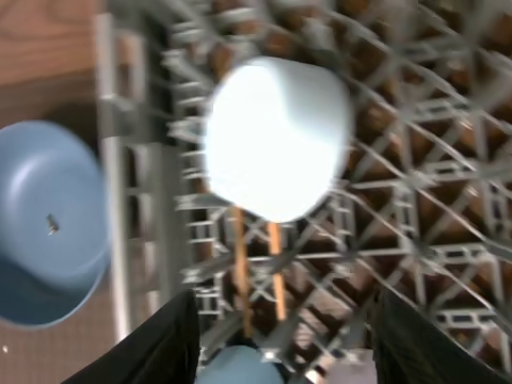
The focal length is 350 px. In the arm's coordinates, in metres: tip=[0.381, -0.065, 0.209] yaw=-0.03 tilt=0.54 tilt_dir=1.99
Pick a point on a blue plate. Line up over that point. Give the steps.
Blue plate: at (29, 233)
Spot straight below the gripper: (341, 244)
Offset right in the image ≈ -0.354 m
Offset up in the image ≈ 0.001 m
Image right, in the arm's axes = (cos(yaw), sin(yaw)) = (cos(-0.03), sin(-0.03)) = (1.000, -0.030)
Image up, in the arm's axes = (-sin(yaw), cos(yaw)) = (0.030, 1.000)
Move = offset right · image right + offset up · image up = -0.354 · (1.000, -0.030) + 0.001 · (0.030, 1.000) = (-0.354, 0.012) m
Goal = tip + move = (0.381, -0.065) + (-0.354, 0.012) = (0.027, -0.053) m
Distance to move = √((-0.354)² + 0.012²) = 0.354 m
Lined up to begin with (within 0.02 m)? 0.354 ≥ 0.02, so no
